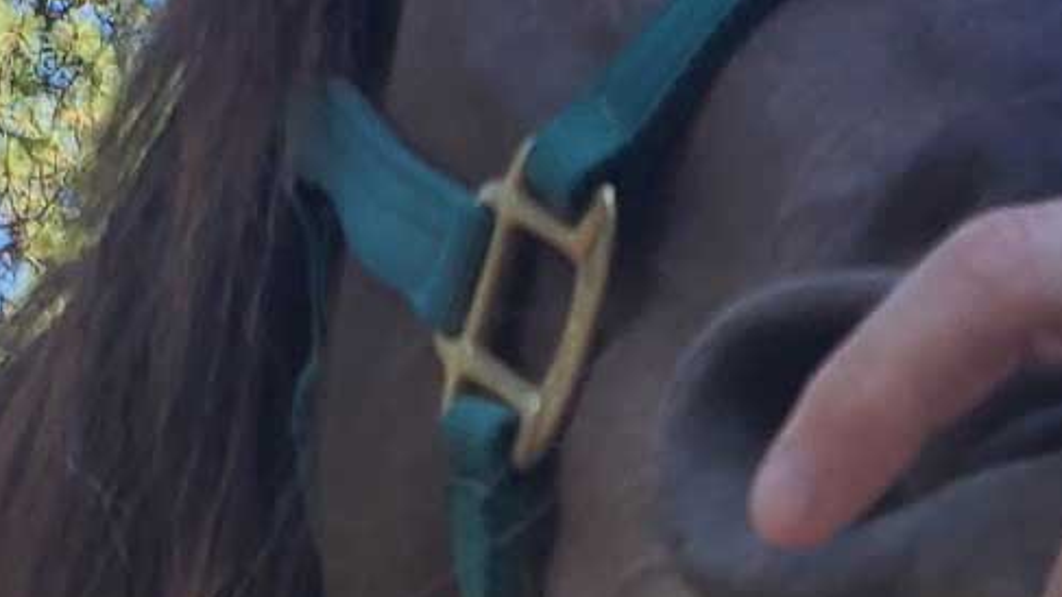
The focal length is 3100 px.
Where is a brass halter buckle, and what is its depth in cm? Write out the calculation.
Position in the image: (491, 308)
Edge pixels: (515, 469), (528, 144)
Size in pixels = sqrt((528 - 515)^2 + (469 - 144)^2) = 325 px
Physical size: about 7.0 cm
Distance = focal length * physical size / size in pixels = 3100 * 7.0 / 325 = 66.8 cm
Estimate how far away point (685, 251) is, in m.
0.640
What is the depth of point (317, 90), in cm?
79.0
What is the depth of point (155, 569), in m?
0.784
